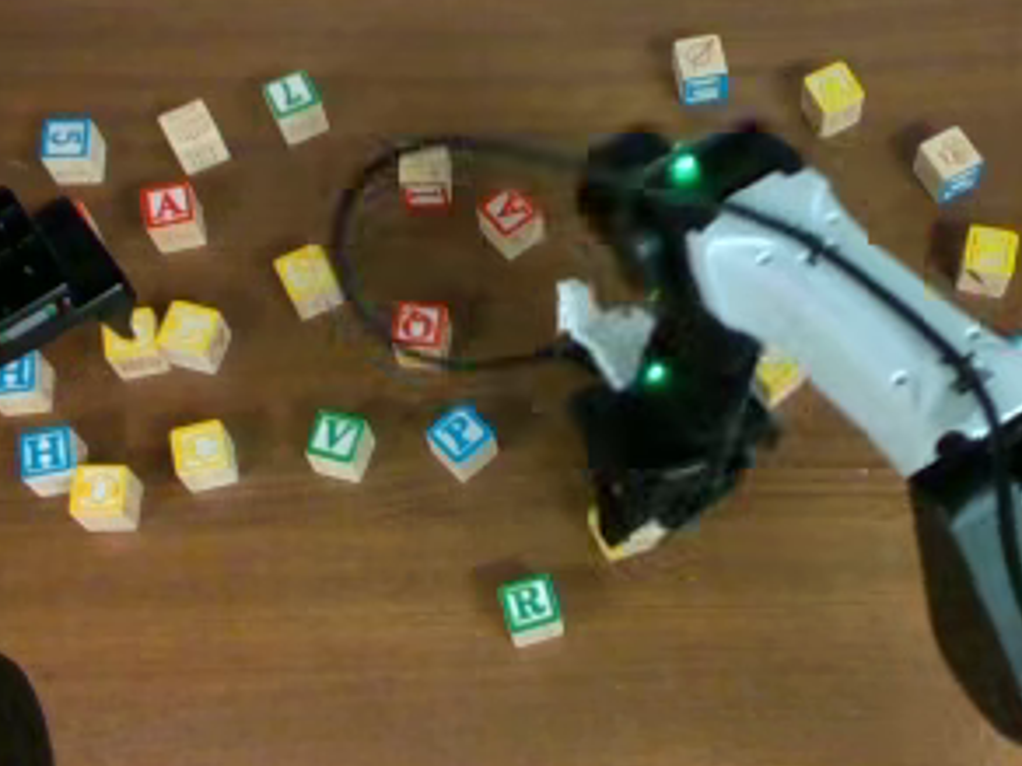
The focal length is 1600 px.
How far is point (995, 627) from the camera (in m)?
0.561
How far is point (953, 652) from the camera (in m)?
0.617
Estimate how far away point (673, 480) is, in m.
0.820
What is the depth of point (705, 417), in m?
0.807
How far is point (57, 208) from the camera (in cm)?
74.9
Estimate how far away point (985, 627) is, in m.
0.571
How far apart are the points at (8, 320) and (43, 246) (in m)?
0.038
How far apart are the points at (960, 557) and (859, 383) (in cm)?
9.6
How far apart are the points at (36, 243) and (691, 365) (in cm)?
30.7
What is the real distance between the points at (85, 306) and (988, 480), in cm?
40.9
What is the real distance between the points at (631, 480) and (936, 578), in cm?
24.4
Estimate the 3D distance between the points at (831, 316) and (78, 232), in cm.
35.3
